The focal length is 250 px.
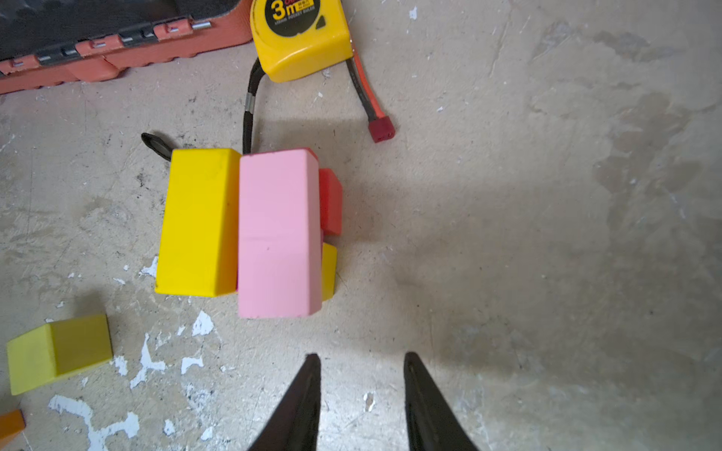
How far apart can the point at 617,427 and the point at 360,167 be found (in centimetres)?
18.0

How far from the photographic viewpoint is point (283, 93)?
6.86 inches

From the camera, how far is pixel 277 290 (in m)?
0.095

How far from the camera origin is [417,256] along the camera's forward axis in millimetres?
146

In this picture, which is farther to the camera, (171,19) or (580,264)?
(171,19)

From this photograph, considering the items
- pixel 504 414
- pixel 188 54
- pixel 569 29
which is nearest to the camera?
pixel 504 414

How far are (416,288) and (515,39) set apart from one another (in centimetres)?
15.4

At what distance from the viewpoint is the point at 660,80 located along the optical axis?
139 millimetres

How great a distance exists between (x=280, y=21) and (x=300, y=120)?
53 millimetres

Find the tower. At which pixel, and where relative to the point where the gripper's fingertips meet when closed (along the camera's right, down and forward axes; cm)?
[277, 234], offset (-3.1, -4.7, 0.3)

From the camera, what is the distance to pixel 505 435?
0.421ft

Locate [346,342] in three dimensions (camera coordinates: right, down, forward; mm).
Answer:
(-8, 64, 146)

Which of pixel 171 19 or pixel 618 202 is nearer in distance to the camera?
pixel 618 202

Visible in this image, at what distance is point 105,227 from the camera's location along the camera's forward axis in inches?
7.19

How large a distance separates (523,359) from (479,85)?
0.147 m

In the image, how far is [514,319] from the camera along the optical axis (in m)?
0.134

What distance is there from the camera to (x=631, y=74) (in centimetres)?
14.2

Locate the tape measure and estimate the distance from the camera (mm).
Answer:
[301, 35], 149 mm

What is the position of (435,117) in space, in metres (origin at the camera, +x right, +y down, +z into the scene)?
(0.046, -0.061, 0.156)
